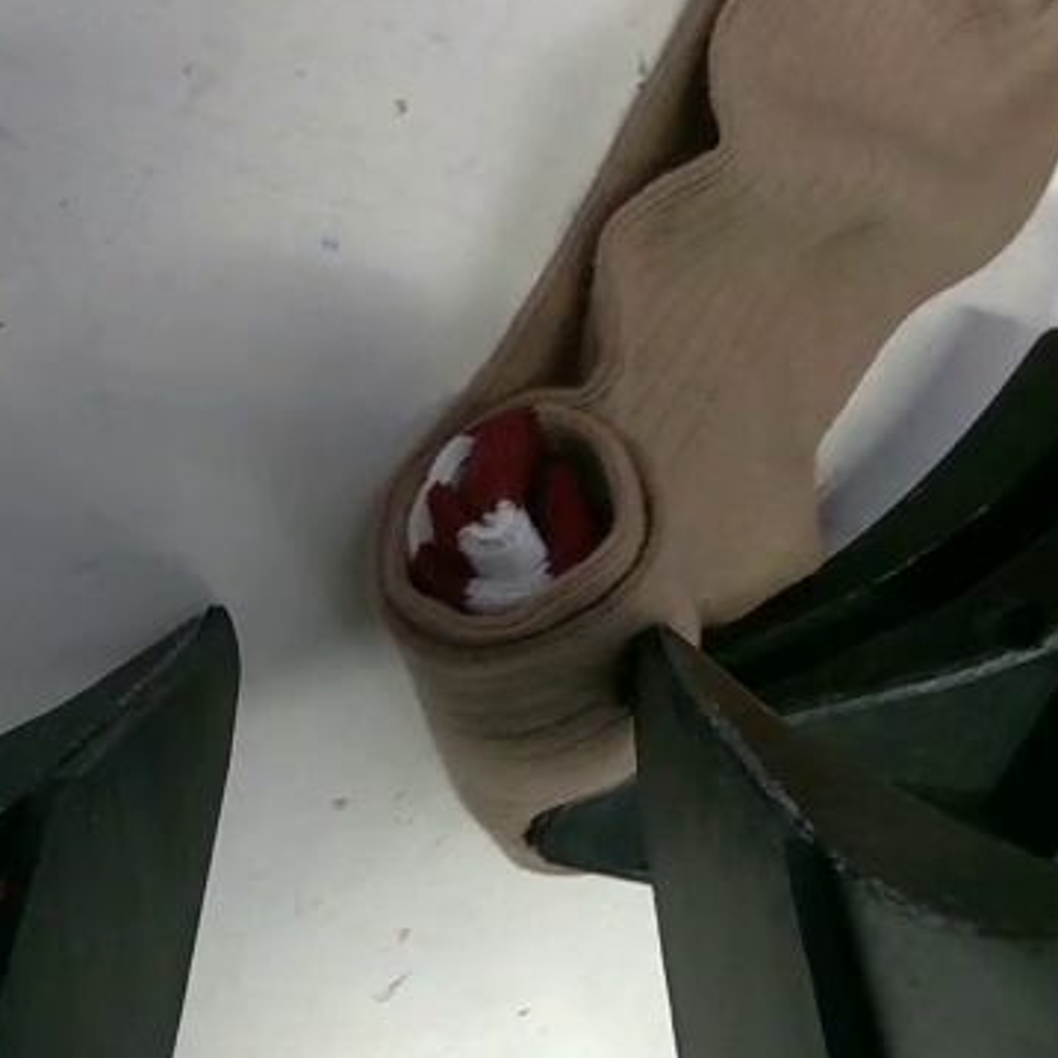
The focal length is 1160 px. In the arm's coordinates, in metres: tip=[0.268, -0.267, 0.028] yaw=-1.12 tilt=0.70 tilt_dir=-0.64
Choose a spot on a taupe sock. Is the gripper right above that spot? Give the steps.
Taupe sock: at (847, 128)
Spot straight below the gripper: (433, 648)
Offset right in the image: about 0.073 m
Offset up in the image: about 0.054 m
Image right, in the arm's axes = (cos(yaw), sin(yaw)) = (cos(-1.12), sin(-1.12)) = (0.436, -0.900)
Image up, in the arm's axes = (-sin(yaw), cos(yaw)) = (0.900, 0.436)
Move = offset right * image right + offset up * image up = 0.073 * (0.436, -0.900) + 0.054 * (0.900, 0.436) = (0.080, -0.042) m
New position = tip + move = (0.268, -0.267) + (0.080, -0.042) = (0.348, -0.309) m
Length of the move = sqrt(0.080^2 + (-0.042)^2) = 0.090 m
Lined up (within 0.02 m)? 0.090 >= 0.02, so no
